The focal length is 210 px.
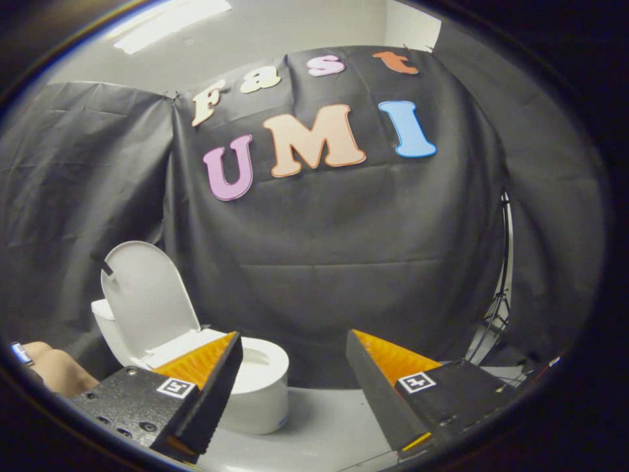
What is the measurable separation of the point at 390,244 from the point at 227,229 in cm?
56.5

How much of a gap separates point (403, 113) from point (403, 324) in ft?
2.65

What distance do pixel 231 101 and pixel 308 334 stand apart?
1161 mm

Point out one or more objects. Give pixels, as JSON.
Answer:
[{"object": "glossy white plastic toilet lid", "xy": [147, 298]}]

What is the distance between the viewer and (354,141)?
1.965 feet

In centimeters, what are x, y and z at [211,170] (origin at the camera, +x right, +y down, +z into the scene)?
(-41.8, -31.5, 75.4)

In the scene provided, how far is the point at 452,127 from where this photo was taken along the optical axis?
495 millimetres

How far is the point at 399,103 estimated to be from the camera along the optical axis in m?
0.54

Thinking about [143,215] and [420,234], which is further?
[143,215]

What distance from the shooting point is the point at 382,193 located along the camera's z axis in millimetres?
597

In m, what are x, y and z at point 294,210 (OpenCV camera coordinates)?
(-0.063, -0.095, 0.672)

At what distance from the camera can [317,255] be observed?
655mm

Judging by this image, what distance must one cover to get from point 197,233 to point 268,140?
0.51 m

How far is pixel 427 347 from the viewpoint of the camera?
58.7 cm

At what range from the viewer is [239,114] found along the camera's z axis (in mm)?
708

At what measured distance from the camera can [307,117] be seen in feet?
2.07
